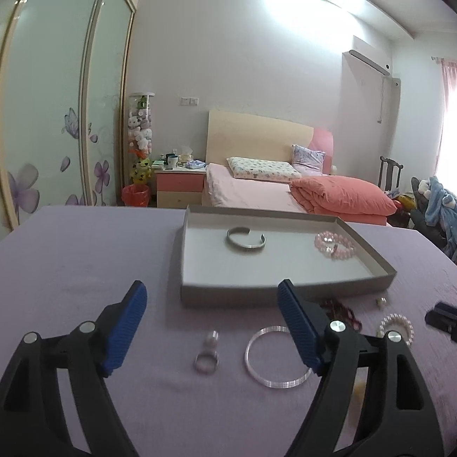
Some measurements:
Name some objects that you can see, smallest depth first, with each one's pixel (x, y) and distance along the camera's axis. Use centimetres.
- silver ring: [287, 384]; 14.9 cm
- silver ring: [212, 354]; 17.7 cm
- shallow gray box: [215, 273]; 28.3 cm
- pink bead bracelet: [333, 245]; 37.3 cm
- silver ring: [244, 230]; 38.6 cm
- folded pink quilt: [351, 199]; 114.4 cm
- red trash bin: [136, 195]; 182.8 cm
- pink nightstand: [179, 187]; 196.6 cm

